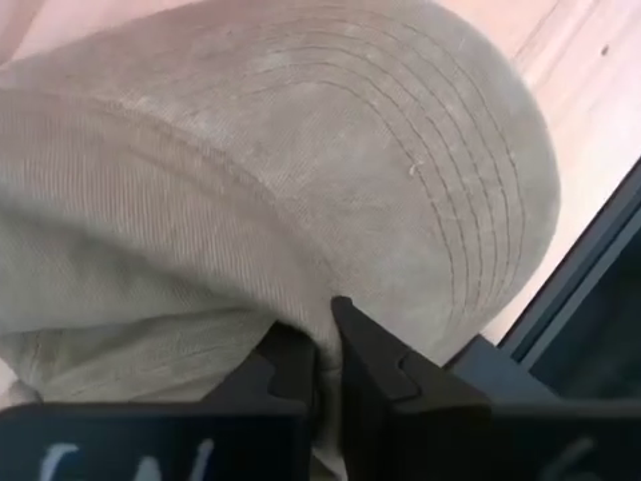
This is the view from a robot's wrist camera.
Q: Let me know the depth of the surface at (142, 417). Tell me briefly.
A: Looking through the camera, the surface at (142, 417) is about 0.033 metres away.
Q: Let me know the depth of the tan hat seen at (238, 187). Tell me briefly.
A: Looking through the camera, the tan hat seen at (238, 187) is about 0.110 metres away.
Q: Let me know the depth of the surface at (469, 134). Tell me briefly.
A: Looking through the camera, the surface at (469, 134) is about 0.153 metres away.
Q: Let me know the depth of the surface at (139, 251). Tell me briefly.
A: Looking through the camera, the surface at (139, 251) is about 0.100 metres away.
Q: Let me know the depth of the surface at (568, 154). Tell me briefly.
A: Looking through the camera, the surface at (568, 154) is about 0.189 metres away.
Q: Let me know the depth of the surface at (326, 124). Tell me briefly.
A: Looking through the camera, the surface at (326, 124) is about 0.129 metres away.
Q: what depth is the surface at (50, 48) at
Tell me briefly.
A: The surface at (50, 48) lies at roughly 0.114 metres from the camera.
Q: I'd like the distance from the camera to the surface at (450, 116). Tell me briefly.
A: Seen from the camera, the surface at (450, 116) lies at a depth of 0.148 metres.
